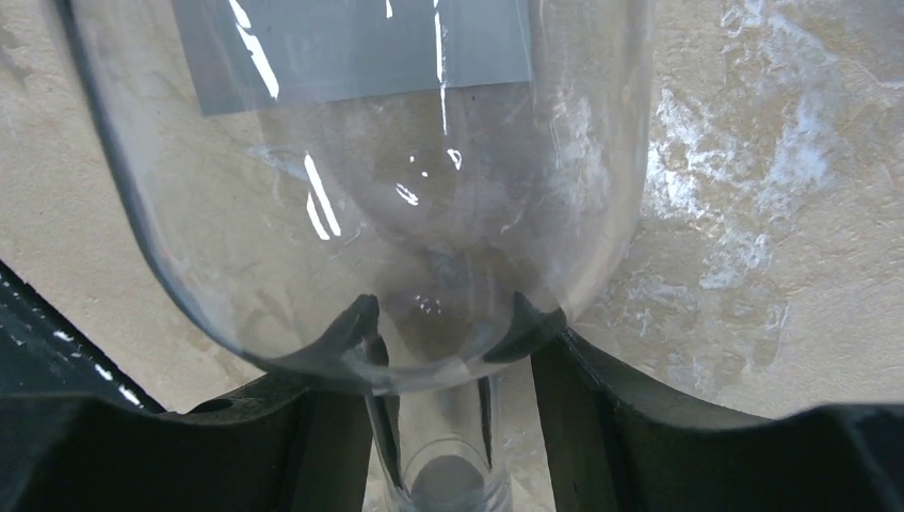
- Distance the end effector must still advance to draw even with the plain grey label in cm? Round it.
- 4 centimeters
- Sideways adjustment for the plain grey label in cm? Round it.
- Left: 3 centimeters
